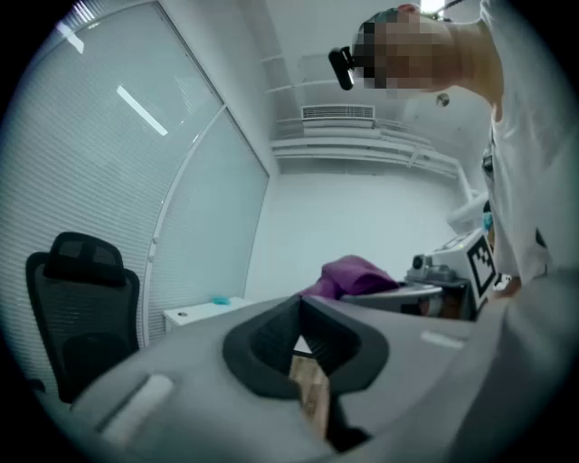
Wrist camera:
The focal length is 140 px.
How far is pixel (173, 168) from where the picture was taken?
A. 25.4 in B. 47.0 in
A. 25.4 in

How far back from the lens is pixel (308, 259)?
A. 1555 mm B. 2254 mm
A. 1555 mm

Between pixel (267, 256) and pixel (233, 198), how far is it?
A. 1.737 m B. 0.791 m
B. 0.791 m

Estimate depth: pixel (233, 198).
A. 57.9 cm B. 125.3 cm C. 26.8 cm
B. 125.3 cm

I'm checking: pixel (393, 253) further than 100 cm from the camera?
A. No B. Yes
B. Yes

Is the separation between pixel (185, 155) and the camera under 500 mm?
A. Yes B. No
B. No

